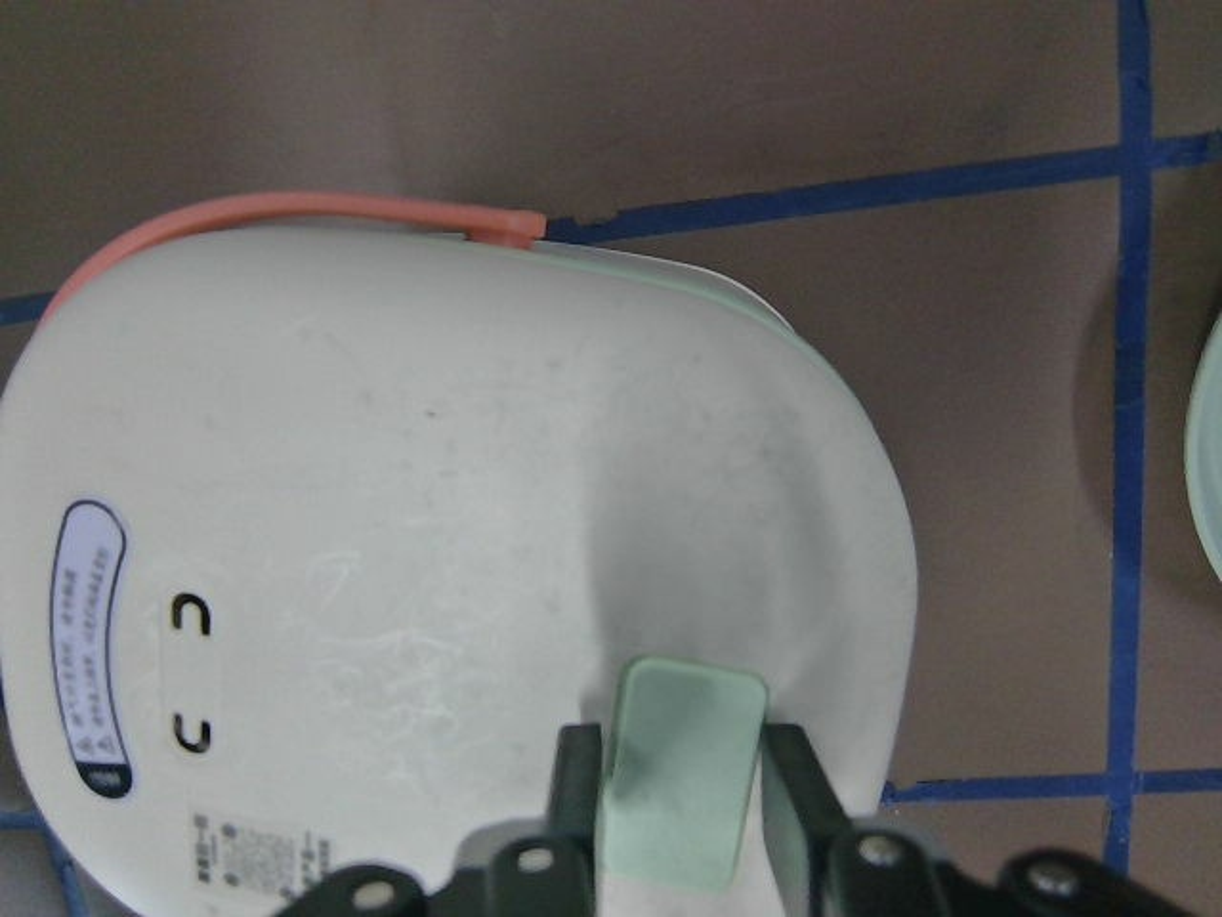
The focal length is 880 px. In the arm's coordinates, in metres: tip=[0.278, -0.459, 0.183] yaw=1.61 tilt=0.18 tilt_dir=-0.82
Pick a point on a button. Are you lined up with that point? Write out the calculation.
Button: at (680, 742)
Where the gripper would land: (682, 782)
Gap right in the picture ≈ 0.000 m
Gap up in the picture ≈ 0.008 m
Picture right, in the arm's axes = (cos(yaw), sin(yaw)) = (cos(1.61), sin(1.61)) = (-0.039, 0.999)
Picture up, in the arm's axes = (-sin(yaw), cos(yaw)) = (-0.999, -0.039)
Move = gap right × picture right + gap up × picture up = 0.000 × (-0.039, 0.999) + 0.008 × (-0.999, -0.039) = (-0.008, 0.000) m
Goal = tip + move = (0.278, -0.459) + (-0.008, 0.000) = (0.270, -0.459) m
Length of the move = √((-0.008)² + 0.000²) = 0.008 m
Lined up (within 0.02 m)? 0.008 < 0.02, so yes
